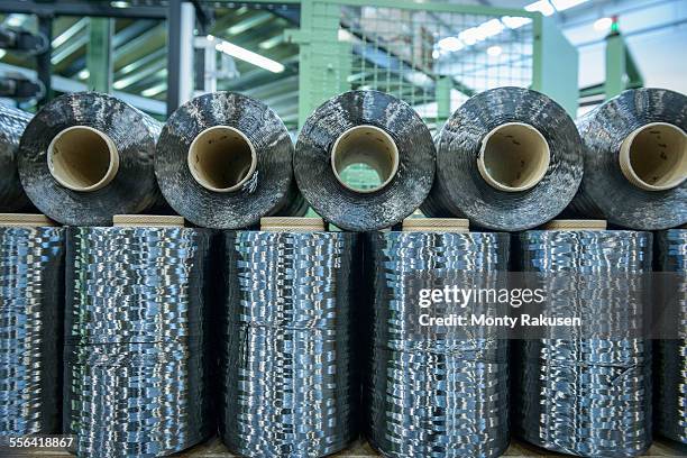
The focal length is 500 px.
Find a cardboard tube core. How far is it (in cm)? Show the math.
Location: (513, 157)
Opposite edges: (479, 171), (548, 144)
Apparent span = √((548 − 479)² + (171 − 144)²) = 74 px
Physical span ≈ 8.7 cm
Distance from the camera = focal length × physical span ÷ apparent span = 500 × 8.7 ÷ 74 = 58.8 cm
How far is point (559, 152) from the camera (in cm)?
52.4
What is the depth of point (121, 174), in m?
0.542
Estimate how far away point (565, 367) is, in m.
0.476
